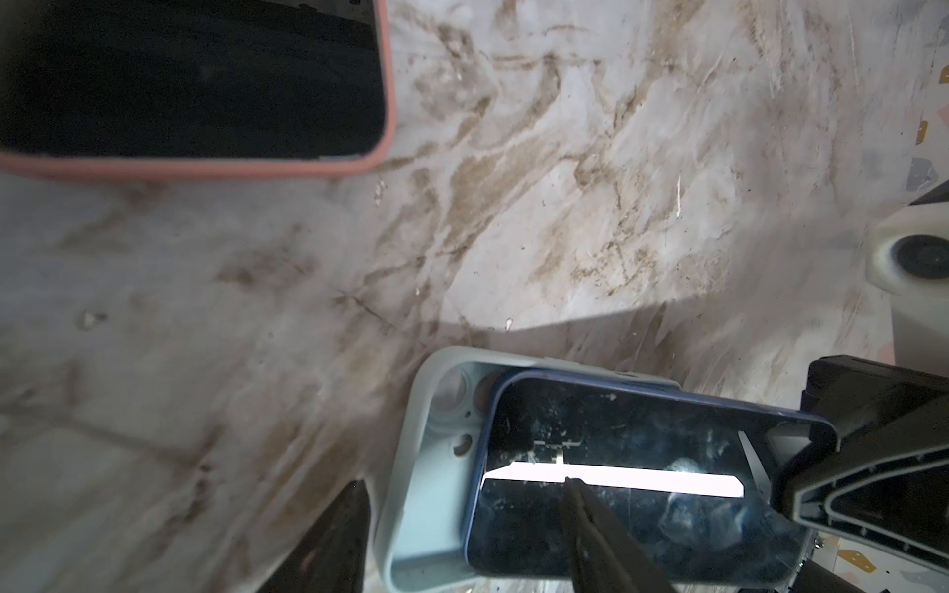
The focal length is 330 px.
Does a leftward nudge carry the pink case at (150, 171) away from the centre or toward the centre of the image?
away from the centre
From the camera's view, is it false that the phone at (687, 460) is to the right of the gripper?
no
Could the gripper sweep through the whole left half of the photo and hit the phone?
no
